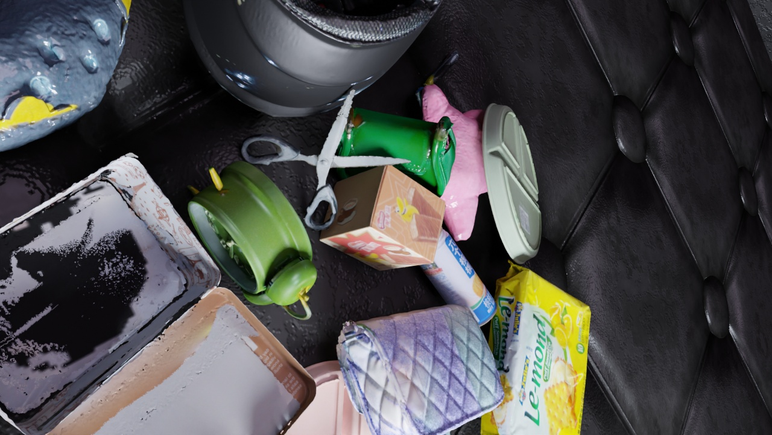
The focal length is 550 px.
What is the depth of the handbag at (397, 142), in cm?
61.4
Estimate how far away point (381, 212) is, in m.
0.579
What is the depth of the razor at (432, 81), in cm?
77.4
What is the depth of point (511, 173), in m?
0.764
